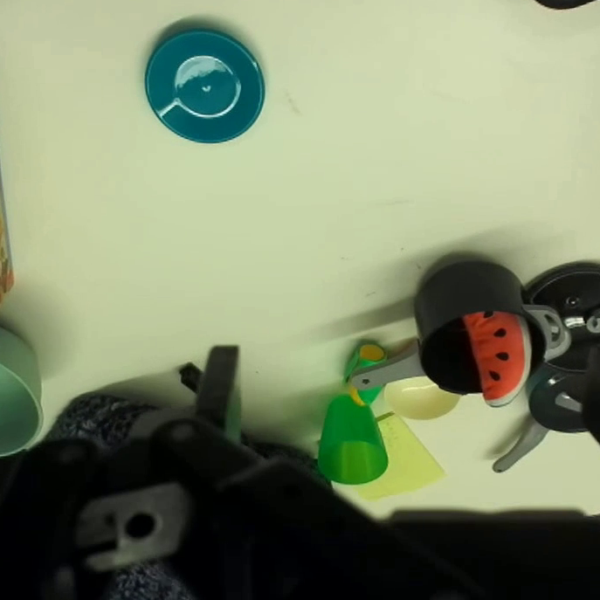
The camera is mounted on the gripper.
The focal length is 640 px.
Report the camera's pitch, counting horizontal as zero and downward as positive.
52 degrees.

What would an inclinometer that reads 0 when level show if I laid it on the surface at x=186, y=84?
4 degrees.

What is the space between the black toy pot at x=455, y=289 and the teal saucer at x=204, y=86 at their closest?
8.6 inches.

